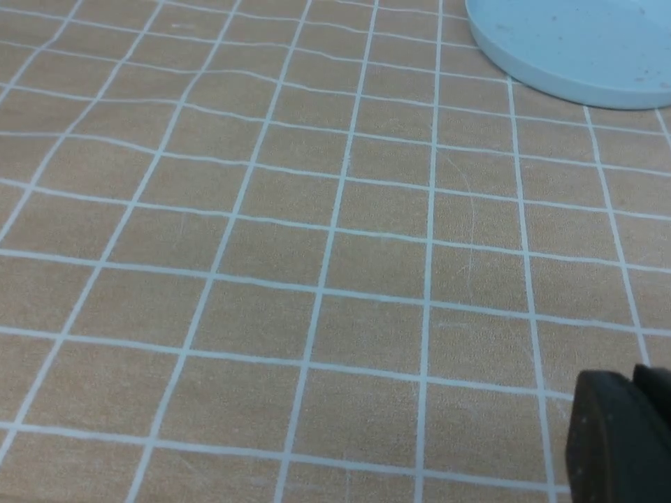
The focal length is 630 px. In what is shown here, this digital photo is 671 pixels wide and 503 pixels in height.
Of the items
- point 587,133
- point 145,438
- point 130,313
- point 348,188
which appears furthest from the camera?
point 587,133

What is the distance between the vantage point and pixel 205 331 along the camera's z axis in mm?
265

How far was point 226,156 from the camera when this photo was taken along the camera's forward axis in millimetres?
342

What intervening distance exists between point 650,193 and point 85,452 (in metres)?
0.305

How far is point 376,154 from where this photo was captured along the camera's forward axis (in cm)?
35.1

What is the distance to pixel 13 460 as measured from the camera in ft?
0.739

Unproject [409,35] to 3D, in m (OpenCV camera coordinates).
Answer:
(0.052, -0.152, 0.443)

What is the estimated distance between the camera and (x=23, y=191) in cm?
31.4

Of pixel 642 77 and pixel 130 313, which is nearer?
pixel 130 313

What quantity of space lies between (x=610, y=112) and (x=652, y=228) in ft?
0.346

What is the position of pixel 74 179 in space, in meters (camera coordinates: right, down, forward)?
(-0.127, -0.035, 0.322)

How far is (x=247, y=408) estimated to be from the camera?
9.55 inches

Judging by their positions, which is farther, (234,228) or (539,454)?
(234,228)

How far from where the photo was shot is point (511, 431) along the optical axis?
240mm

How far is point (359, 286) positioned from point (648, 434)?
0.669 feet

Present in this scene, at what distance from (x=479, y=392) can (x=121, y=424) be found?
13.6 cm

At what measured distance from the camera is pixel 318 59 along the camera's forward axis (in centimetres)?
41.3

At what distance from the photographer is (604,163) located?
0.359 metres

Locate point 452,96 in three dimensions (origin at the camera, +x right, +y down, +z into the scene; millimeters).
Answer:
(74, -98, 396)

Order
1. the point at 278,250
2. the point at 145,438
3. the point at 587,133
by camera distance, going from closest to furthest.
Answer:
the point at 145,438 → the point at 278,250 → the point at 587,133

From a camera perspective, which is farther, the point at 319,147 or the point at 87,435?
the point at 319,147

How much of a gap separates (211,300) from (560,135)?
0.763ft

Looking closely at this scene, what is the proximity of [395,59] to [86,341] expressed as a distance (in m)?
0.269
